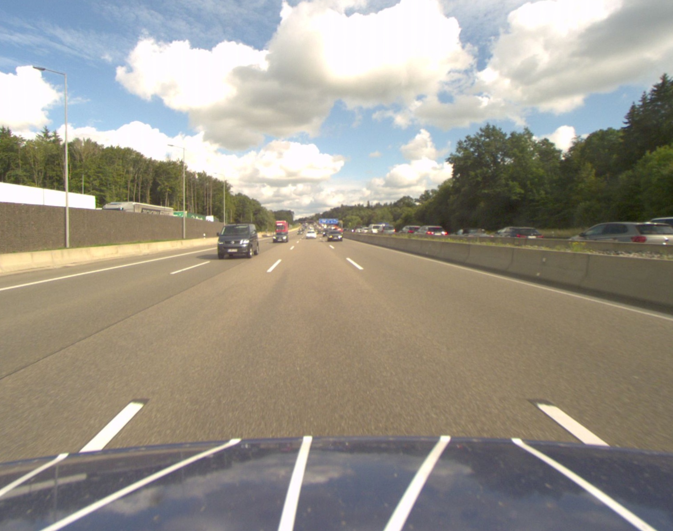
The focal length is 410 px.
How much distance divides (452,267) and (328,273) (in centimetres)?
488

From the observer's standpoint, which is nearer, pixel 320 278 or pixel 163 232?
pixel 320 278

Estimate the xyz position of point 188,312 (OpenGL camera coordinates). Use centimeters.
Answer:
(-310, -96, -833)

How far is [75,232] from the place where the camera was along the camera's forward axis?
90.1 feet

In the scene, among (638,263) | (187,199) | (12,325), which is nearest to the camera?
(12,325)

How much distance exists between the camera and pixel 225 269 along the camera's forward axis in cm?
1741

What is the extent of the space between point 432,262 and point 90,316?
44.7ft

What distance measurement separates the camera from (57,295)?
11.0m

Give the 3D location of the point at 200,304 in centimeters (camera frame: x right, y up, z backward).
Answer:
(-316, -88, -924)

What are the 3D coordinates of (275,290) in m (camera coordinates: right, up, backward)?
(-1.73, -0.66, -11.18)

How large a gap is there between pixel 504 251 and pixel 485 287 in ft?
11.9

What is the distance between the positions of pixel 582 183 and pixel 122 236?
239 feet

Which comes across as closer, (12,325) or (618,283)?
(12,325)

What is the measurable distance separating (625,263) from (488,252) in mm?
6312

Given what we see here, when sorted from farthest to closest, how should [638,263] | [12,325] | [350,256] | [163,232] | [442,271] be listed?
[163,232] → [350,256] → [442,271] → [638,263] → [12,325]

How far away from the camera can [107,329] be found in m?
7.04

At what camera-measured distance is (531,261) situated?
1219cm

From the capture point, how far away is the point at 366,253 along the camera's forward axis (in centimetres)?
2515

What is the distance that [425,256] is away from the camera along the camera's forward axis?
22.1m

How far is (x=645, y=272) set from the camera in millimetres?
8245

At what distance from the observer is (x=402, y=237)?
95.4ft

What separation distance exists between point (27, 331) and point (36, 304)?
3.27 m

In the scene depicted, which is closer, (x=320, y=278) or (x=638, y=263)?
(x=638, y=263)
